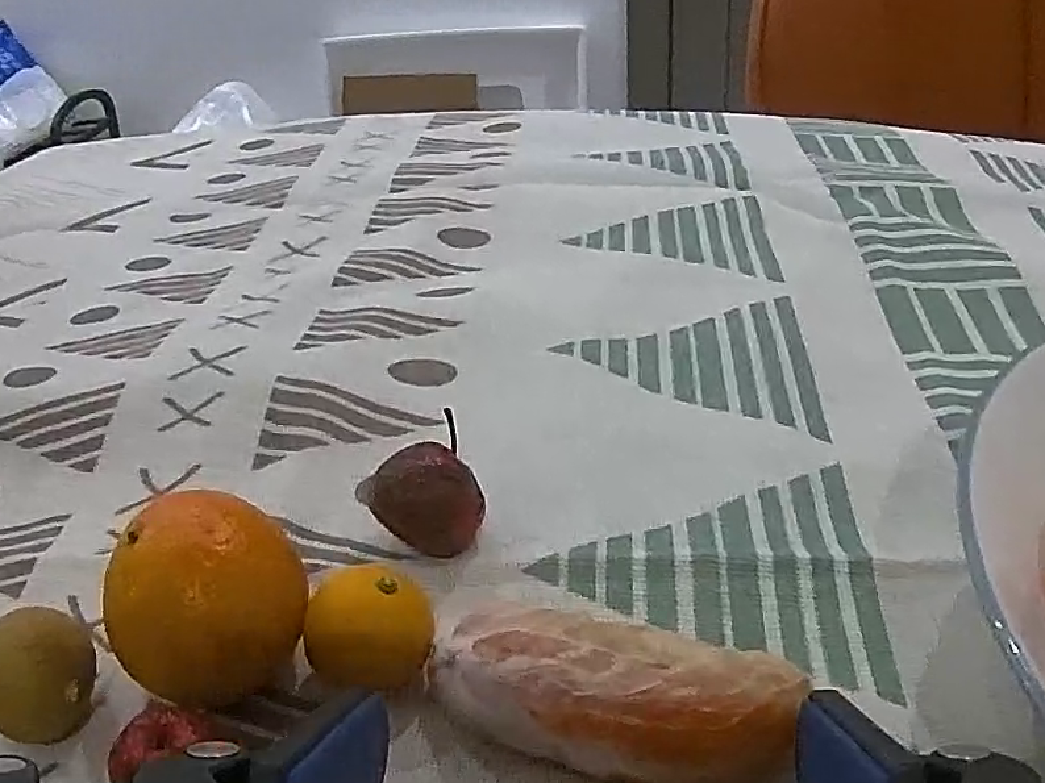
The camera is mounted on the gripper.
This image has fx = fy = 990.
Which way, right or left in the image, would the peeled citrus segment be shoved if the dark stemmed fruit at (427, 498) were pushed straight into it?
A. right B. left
A.

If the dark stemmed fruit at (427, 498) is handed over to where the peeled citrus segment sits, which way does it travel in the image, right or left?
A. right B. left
A.

